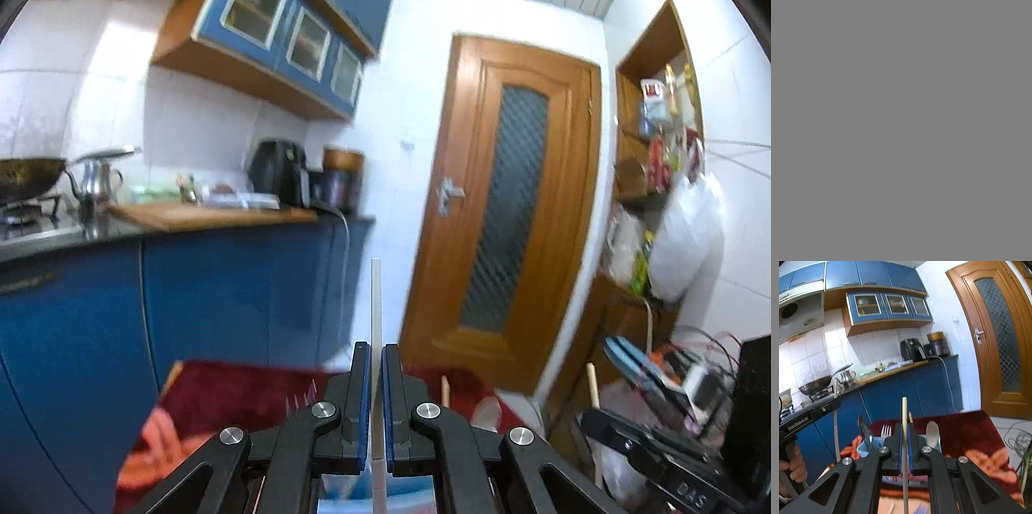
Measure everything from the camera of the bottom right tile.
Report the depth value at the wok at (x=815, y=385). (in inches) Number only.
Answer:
27.2
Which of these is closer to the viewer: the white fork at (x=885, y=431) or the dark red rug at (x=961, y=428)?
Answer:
white fork
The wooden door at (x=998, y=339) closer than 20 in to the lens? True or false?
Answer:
False.
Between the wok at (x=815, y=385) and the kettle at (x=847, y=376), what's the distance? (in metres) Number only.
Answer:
0.409
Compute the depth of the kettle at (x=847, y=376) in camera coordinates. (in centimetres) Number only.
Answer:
107.8
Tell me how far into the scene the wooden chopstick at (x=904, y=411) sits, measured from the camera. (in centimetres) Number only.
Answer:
14.8
